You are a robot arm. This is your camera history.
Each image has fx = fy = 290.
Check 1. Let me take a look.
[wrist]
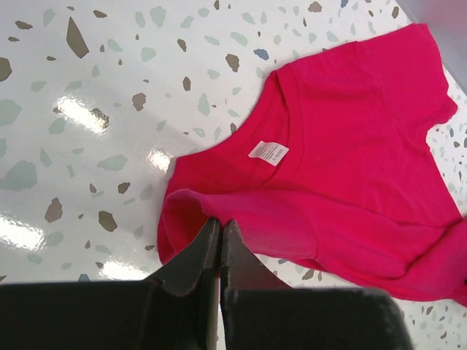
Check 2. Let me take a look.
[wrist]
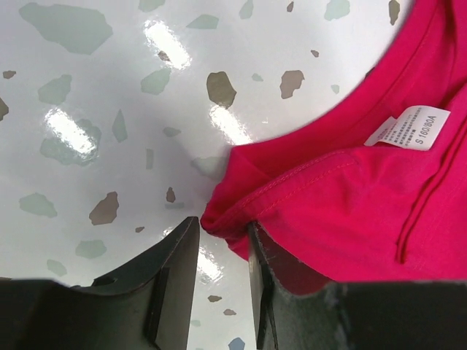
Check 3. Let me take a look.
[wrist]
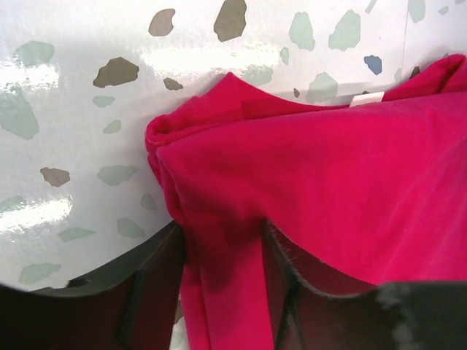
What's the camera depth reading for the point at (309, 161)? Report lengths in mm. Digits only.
138
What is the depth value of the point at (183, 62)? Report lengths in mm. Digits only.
129
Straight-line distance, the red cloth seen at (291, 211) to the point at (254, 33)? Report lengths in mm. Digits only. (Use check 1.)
202
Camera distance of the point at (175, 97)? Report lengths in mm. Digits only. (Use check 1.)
277
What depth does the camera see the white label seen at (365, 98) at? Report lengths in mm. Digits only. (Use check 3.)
169
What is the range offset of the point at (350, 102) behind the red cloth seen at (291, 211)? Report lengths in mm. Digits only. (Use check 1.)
56
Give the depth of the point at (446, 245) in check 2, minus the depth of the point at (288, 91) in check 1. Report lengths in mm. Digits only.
-109
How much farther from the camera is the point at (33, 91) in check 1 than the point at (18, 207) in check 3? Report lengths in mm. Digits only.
106
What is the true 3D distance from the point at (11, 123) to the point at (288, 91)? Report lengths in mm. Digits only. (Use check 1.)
263
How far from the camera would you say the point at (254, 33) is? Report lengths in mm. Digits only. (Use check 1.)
312
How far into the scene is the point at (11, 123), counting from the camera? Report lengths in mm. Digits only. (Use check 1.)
222
